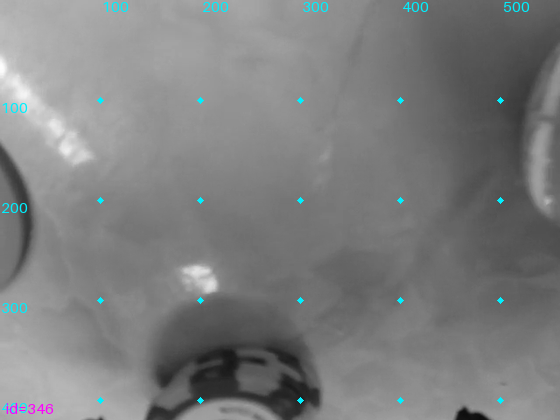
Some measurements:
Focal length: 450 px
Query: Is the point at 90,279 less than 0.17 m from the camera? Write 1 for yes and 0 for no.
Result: 1
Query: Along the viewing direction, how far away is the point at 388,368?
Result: 0.121 m.
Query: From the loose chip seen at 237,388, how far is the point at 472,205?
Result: 0.070 m.
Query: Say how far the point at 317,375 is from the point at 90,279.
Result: 0.065 m.
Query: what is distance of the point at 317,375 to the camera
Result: 0.118 m.
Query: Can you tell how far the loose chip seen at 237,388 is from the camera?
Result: 0.096 m.
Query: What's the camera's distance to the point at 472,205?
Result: 0.104 m.
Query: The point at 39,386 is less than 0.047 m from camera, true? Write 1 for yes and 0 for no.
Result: 0
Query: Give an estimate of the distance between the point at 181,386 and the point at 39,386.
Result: 0.044 m.
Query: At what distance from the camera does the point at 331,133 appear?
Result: 0.092 m.
